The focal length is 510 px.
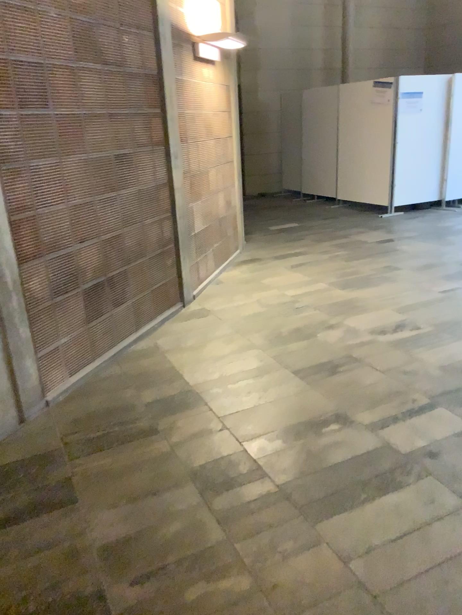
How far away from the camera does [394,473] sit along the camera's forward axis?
2.18 meters

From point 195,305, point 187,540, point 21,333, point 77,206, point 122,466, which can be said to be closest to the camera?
point 187,540

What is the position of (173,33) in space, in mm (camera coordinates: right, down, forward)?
(-443, -2087, 3992)

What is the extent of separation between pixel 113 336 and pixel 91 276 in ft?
1.61

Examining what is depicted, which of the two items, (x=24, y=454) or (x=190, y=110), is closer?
(x=24, y=454)

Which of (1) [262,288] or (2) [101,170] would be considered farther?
(1) [262,288]

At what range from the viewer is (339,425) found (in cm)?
255

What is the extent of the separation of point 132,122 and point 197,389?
6.07 ft

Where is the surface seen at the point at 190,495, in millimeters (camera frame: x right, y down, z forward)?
(-166, 808, 2125)

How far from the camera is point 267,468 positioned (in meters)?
2.27

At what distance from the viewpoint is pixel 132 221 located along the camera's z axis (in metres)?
3.57

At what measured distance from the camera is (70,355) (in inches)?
120

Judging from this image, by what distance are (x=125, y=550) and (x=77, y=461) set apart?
640 millimetres

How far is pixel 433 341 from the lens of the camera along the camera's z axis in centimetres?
343

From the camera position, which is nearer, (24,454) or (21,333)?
(24,454)

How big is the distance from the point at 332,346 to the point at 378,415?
88cm

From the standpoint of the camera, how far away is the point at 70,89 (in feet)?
9.43

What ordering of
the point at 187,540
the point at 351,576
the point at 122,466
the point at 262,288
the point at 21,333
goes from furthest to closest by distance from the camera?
the point at 262,288
the point at 21,333
the point at 122,466
the point at 187,540
the point at 351,576

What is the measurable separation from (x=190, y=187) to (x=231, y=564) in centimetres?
334

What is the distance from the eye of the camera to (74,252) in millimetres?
3025

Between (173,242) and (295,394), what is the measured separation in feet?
5.99

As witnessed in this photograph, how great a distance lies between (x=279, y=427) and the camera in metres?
2.56

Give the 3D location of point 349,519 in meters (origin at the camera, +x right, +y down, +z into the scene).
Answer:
(0.45, 0.83, 1.94)
